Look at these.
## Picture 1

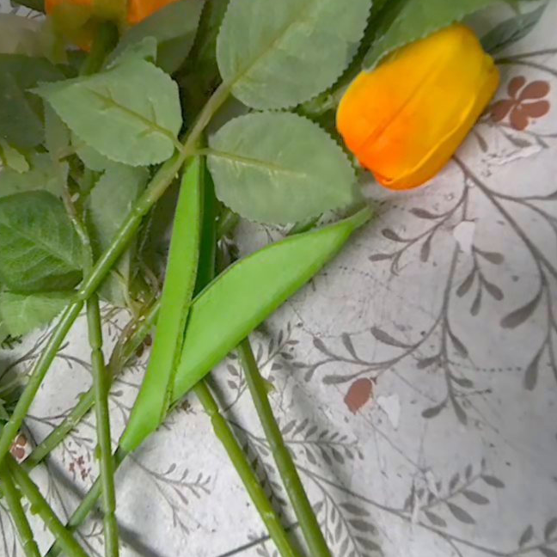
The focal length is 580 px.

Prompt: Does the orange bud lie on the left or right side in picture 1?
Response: right

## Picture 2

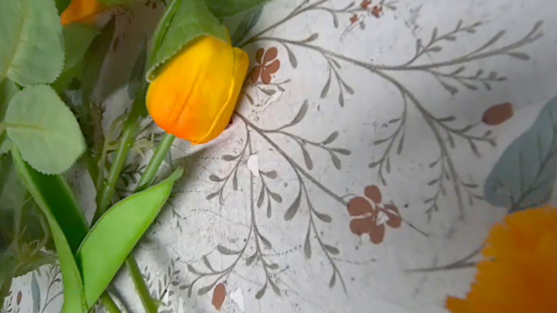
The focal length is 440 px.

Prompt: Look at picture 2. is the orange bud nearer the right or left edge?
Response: left

